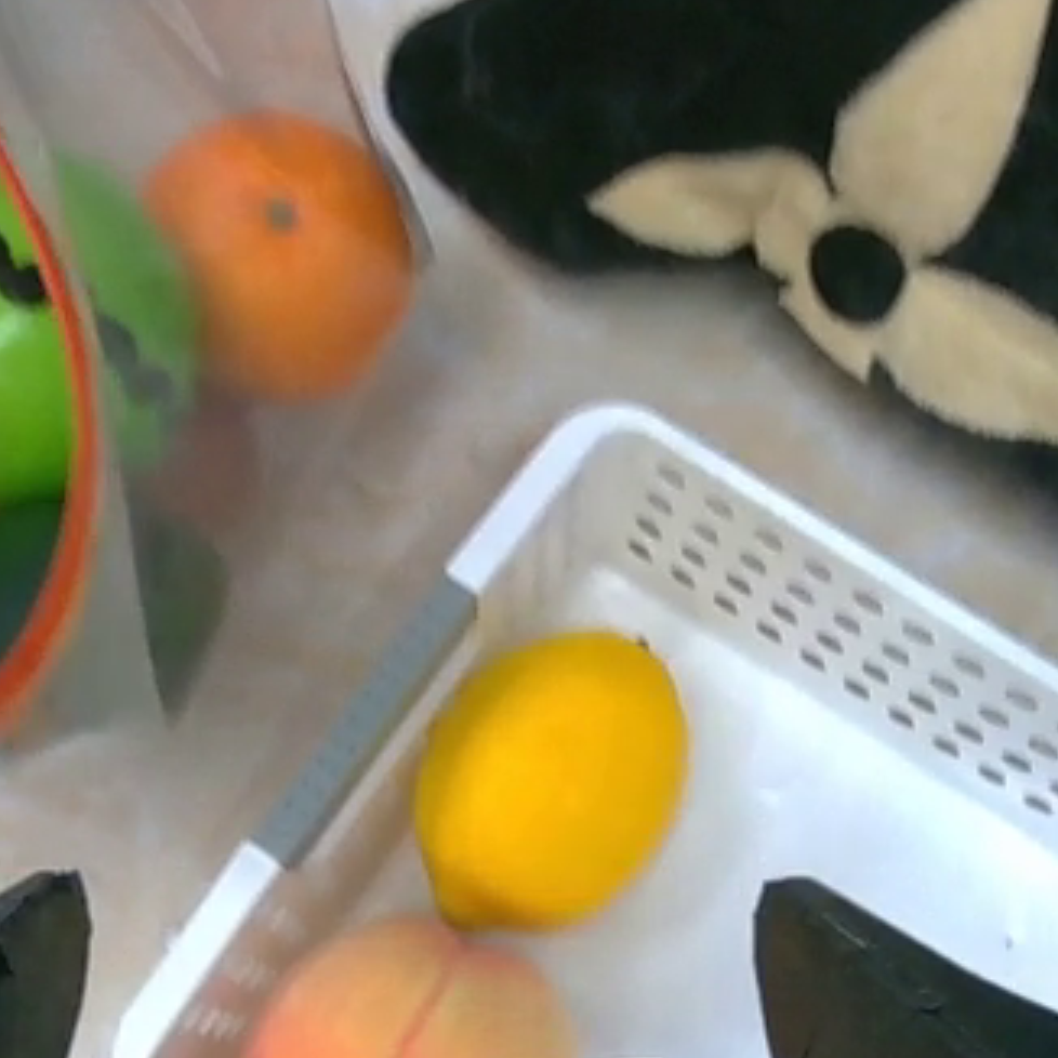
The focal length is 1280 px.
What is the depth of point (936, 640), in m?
0.317
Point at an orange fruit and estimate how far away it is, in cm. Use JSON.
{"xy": [277, 241], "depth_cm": 31.7}
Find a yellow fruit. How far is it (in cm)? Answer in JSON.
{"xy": [550, 777], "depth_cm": 31.7}
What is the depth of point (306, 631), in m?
0.394
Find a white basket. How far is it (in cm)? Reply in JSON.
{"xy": [1040, 770], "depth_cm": 33.9}
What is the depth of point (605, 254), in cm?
38.0
